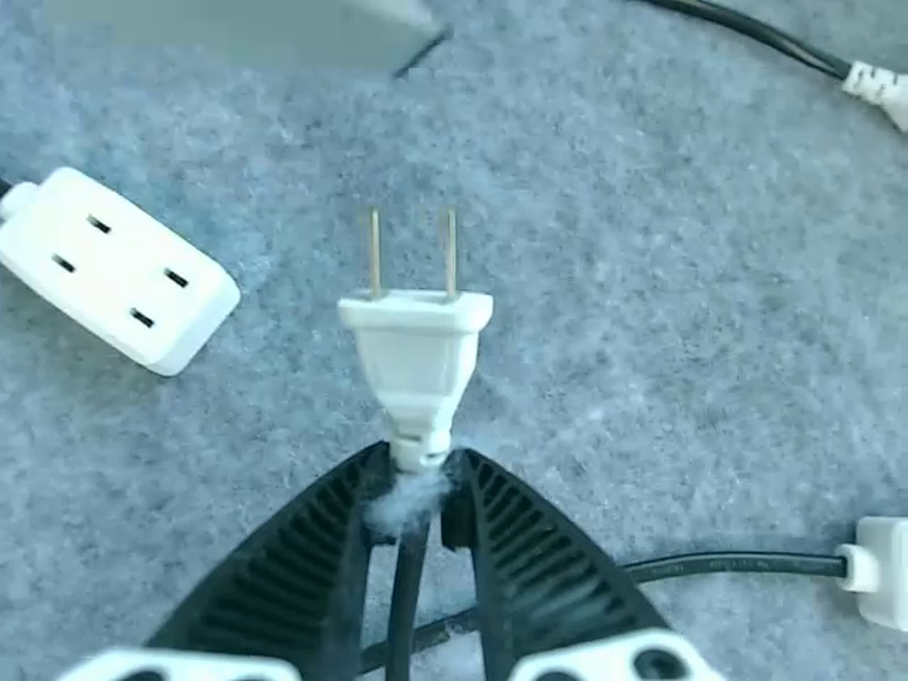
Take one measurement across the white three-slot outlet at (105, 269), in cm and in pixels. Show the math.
True size ≈ 2.9 cm
Edge pixels: (72, 317), (145, 212)
Size in pixels = √((145 - 72)² + (317 - 212)²) = 128 px
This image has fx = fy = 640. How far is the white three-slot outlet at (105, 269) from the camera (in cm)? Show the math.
Distance = focal length × true size / size in pixels = 640 × 2.9 / 128 = 14.5 cm
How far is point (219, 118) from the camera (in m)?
0.176
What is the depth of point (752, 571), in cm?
16.9
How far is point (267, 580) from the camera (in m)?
0.089
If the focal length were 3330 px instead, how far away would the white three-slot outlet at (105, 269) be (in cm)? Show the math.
Distance = focal length × true size / size in pixels = 3330 × 2.9 / 128 = 75.4 cm
